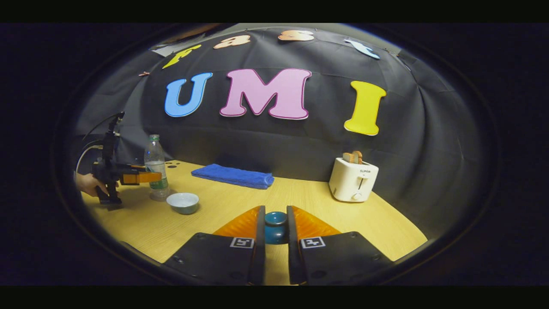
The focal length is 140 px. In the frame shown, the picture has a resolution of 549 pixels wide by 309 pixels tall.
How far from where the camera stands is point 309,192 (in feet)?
1.610

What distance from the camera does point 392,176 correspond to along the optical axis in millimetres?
524

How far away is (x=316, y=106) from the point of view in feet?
1.724

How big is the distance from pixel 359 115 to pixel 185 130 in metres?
0.896

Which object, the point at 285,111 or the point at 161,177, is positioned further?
the point at 285,111

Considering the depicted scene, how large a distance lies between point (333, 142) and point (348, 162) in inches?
6.18

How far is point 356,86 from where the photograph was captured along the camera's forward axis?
47.6 cm

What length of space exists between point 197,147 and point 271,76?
0.573 m

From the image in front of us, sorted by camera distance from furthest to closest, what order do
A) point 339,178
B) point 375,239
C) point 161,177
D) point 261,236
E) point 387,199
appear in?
1. point 387,199
2. point 339,178
3. point 161,177
4. point 375,239
5. point 261,236

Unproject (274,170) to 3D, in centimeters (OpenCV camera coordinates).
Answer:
(-0.6, 6.7, 63.6)

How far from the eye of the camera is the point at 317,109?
52.8cm

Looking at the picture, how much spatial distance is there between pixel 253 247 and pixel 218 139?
2.141ft

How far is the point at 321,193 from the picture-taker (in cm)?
47.6

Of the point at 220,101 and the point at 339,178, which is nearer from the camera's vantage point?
the point at 339,178

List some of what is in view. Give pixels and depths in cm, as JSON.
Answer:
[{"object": "dark teal lid", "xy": [275, 227], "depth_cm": 11.0}, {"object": "wooden desk", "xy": [300, 193], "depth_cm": 48.2}]

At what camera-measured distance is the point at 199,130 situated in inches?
24.99

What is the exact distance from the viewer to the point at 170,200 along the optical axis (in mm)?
253

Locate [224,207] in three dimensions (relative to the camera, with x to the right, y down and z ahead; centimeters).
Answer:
(-14.0, 15.6, 33.5)
